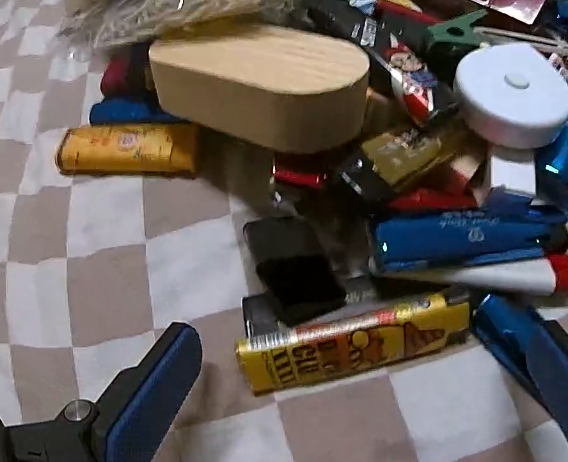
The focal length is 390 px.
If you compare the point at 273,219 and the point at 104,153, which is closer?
the point at 273,219

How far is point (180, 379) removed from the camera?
0.338 ft

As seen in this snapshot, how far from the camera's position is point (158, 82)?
0.137m

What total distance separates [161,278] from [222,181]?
0.153 ft

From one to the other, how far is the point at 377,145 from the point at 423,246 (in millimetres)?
38

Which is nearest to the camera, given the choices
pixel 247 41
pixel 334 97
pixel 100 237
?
pixel 334 97

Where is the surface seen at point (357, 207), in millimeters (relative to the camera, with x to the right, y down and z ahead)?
(23, -7, 120)

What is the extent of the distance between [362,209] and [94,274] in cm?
11.0

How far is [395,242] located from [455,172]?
0.049 meters

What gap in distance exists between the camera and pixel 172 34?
141mm

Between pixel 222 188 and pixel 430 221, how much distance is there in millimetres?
84

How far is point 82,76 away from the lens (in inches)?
7.82

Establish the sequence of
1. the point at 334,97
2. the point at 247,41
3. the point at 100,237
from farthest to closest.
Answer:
1. the point at 100,237
2. the point at 247,41
3. the point at 334,97

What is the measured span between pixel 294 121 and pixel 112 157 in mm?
94

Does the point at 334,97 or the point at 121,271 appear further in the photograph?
the point at 121,271

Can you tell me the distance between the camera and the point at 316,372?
0.121 m

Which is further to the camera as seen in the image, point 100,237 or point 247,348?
point 100,237

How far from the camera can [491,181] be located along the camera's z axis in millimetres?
130

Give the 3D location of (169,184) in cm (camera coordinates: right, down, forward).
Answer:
(-5.0, -1.9, 16.4)

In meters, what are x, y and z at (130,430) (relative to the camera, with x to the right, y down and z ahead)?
(-0.036, 0.044, 0.075)

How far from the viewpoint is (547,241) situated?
0.392 ft

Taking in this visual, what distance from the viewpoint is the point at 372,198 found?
116 mm

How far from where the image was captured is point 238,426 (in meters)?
0.122
